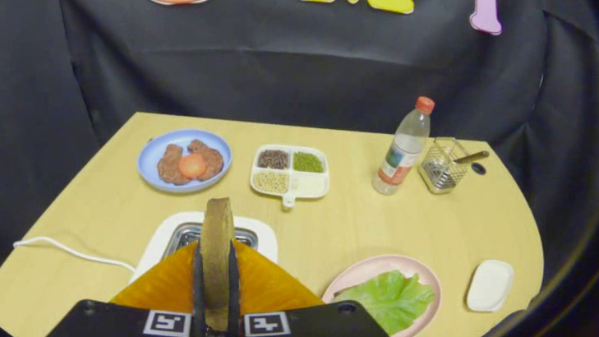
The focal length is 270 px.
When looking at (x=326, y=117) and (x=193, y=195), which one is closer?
(x=193, y=195)

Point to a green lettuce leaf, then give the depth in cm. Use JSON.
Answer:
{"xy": [391, 298], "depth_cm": 33.9}

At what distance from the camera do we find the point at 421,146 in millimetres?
471

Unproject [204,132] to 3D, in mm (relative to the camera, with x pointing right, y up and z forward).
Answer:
(-223, 95, 590)

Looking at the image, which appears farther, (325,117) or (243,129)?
(325,117)

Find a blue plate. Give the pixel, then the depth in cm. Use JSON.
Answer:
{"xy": [154, 150], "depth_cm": 53.2}

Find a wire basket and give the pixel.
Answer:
[444,164]

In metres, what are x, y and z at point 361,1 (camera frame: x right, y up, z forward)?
(0.213, 0.511, 0.588)

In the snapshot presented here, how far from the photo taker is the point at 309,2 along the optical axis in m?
0.58

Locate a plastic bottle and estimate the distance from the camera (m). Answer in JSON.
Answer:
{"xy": [403, 150], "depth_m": 0.482}

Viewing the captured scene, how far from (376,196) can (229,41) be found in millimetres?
584

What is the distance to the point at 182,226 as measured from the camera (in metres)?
0.25

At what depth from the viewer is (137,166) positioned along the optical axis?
0.47 meters

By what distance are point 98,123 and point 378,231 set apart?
0.93 meters

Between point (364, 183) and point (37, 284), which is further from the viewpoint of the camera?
point (364, 183)

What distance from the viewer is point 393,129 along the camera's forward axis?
34.72 inches

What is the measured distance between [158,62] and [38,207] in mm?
692

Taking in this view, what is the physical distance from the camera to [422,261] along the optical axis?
42.3 cm

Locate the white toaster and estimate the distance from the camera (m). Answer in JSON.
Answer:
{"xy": [261, 237], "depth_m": 0.244}

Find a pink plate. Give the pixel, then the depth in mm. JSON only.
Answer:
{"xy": [352, 274], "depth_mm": 373}

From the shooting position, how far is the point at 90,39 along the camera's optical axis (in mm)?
512

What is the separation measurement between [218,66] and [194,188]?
0.42m

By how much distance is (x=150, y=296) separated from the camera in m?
0.08
